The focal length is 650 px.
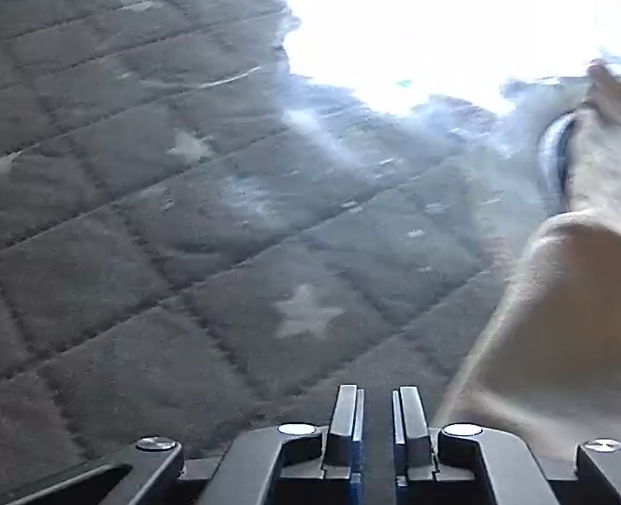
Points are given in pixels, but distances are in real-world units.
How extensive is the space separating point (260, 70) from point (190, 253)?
138 millimetres

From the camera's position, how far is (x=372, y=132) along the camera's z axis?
0.299 m

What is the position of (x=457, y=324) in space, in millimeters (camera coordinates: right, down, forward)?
(51, 25, 221)

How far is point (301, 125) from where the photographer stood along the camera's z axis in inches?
11.65

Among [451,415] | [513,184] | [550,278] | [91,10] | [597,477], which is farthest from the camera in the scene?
[91,10]

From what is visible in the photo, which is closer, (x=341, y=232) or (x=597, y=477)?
(x=597, y=477)

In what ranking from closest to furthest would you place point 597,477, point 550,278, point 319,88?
point 597,477 → point 550,278 → point 319,88

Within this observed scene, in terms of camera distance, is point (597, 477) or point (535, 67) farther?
point (535, 67)

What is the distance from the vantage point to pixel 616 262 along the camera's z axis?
211mm

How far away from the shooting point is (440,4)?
1.410 feet

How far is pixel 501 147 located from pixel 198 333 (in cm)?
18.1

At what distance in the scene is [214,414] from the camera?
18.5 centimetres

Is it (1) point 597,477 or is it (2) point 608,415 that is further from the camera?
(2) point 608,415

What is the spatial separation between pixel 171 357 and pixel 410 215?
0.378 feet

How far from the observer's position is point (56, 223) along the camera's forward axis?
0.232 m

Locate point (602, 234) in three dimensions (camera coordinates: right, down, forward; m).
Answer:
(0.103, -0.006, 0.212)

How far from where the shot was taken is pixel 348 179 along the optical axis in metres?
0.272

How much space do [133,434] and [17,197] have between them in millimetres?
117

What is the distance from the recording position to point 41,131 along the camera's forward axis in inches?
10.67

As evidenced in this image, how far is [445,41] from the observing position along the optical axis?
386 mm

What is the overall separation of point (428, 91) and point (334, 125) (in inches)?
2.69

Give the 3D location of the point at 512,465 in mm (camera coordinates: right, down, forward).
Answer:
(29, 31, 88)

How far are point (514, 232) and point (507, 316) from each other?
0.070 metres
